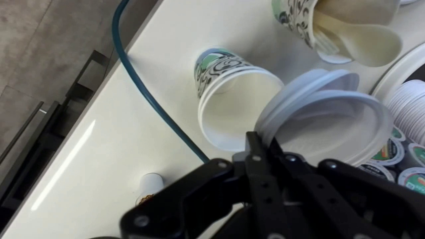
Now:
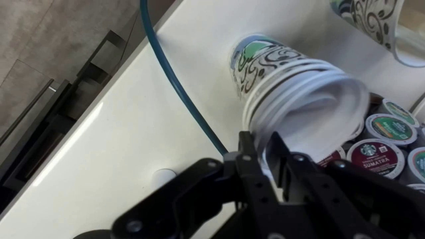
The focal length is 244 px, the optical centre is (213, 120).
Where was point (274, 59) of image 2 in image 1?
[219, 68]
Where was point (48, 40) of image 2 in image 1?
[35, 64]
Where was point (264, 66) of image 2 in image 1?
[211, 75]
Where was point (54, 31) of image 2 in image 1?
[40, 55]
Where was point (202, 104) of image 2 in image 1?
[176, 111]
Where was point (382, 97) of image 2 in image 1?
hidden
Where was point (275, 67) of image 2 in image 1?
[218, 75]
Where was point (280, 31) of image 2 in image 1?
[235, 42]
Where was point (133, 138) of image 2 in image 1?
[118, 148]
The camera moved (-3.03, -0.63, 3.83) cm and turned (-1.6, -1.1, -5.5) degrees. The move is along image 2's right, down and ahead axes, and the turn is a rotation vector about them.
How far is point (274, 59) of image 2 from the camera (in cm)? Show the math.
Same point in image 1: (219, 68)
Lens distortion: small
Without the rotation = (219, 68) rotated by (1.6, 1.1, 5.5) degrees = (229, 62)
Disparity in x = 229 - 274 = -45 px
Pixels from centre = 229 - 213 = 16 px
Depth = (focal length * move right - pixels from centre * move ahead) / disparity = (244 * (-3.03) - 16 * 3.83) / (-45) = (-739.32 - 61.28) / (-45) = -800.6 / (-45) = 17.8 cm
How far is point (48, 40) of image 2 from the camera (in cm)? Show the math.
Same point in image 1: (35, 64)
Lens distortion: small
Without the rotation = (35, 64) rotated by (1.6, 1.1, 5.5) degrees = (47, 41)
Disparity in x = 47 - 48 = -1 px, too small to triangulate
Depth by eye: about 105.1 cm
